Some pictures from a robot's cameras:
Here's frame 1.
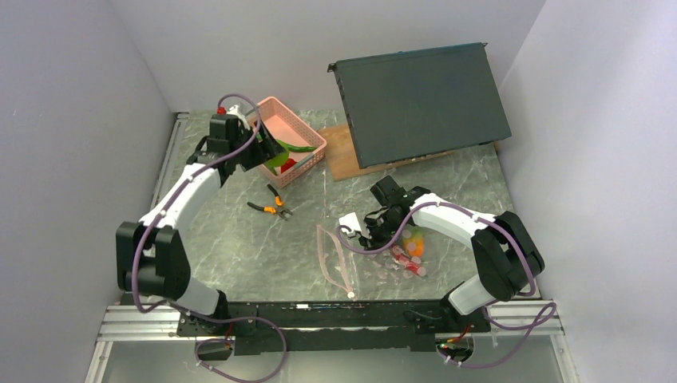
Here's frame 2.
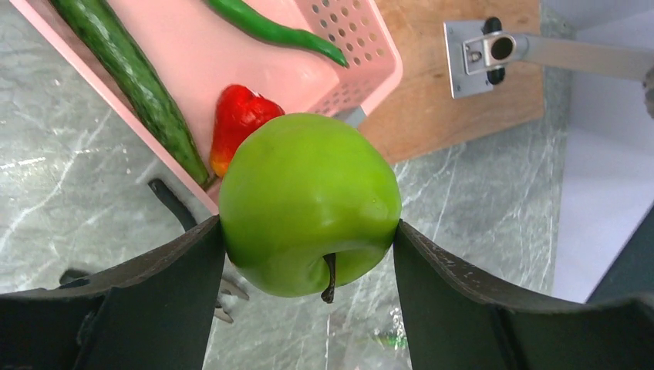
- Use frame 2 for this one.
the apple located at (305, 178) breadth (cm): 7.2
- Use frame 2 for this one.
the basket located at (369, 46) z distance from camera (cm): 30.1
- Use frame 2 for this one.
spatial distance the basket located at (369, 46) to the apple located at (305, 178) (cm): 22.9
